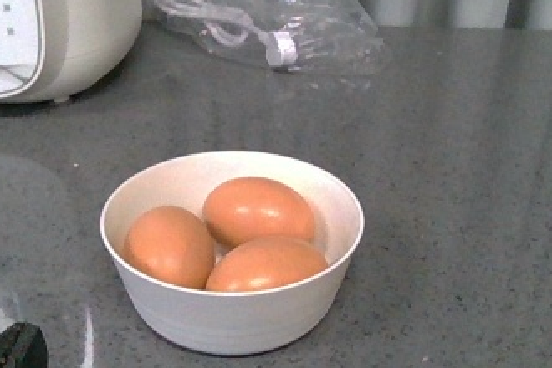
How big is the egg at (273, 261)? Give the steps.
True size ~ 4.6 cm
Edges: (213, 271), (319, 254)
Size in the image = sqrt((319 - 213)**2 + (271 - 254)**2) = 107 px
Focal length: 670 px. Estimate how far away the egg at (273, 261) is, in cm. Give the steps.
Depth = focal length * true size / size in the image = 670 * 4.6 / 107 = 28.8 cm
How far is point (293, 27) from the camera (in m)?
0.585
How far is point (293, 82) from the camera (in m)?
0.572
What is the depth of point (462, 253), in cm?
35.7
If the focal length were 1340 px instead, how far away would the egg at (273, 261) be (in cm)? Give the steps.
Depth = focal length * true size / size in the image = 1340 * 4.6 / 107 = 57.6 cm
